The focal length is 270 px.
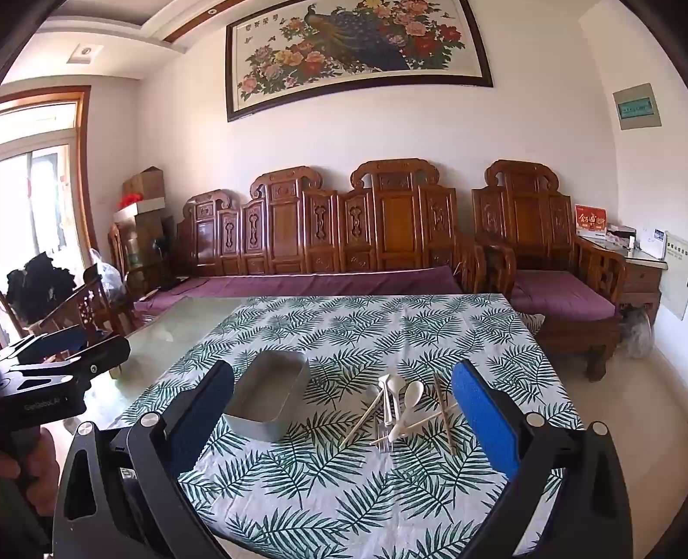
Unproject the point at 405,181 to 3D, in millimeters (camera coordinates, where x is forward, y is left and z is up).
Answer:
(1438, -352, 568)

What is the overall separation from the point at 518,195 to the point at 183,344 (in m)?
1.755

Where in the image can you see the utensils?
(414, 392)

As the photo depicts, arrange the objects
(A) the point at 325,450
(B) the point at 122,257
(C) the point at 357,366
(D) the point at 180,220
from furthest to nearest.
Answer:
1. (D) the point at 180,220
2. (B) the point at 122,257
3. (C) the point at 357,366
4. (A) the point at 325,450

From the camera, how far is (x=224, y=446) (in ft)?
1.202

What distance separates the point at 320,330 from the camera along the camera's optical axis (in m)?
0.740

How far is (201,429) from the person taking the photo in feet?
0.262

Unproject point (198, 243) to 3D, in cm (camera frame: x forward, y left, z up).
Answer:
(187.0, 114.7, 29.2)

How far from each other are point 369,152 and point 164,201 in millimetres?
1712

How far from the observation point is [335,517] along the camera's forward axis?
247 mm

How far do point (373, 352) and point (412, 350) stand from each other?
0.093m

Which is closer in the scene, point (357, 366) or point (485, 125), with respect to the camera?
point (357, 366)

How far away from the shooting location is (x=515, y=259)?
0.852 metres

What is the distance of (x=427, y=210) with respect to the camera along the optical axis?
142.8 centimetres

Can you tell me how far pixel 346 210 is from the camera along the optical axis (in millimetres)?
1550

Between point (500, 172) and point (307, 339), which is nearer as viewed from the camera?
point (307, 339)

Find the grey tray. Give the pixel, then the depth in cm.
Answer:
[269, 397], 49.1 cm

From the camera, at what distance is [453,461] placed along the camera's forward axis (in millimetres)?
309

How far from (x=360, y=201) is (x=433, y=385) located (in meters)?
1.244
